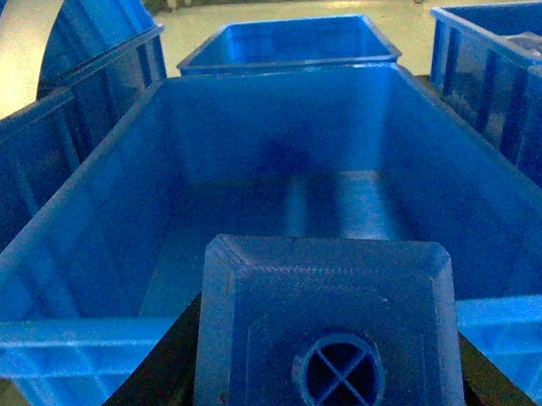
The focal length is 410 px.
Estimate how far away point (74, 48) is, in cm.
60.7
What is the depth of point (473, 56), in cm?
68.3
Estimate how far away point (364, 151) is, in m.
0.581
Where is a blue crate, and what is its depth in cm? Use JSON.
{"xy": [261, 46], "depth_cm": 93.0}
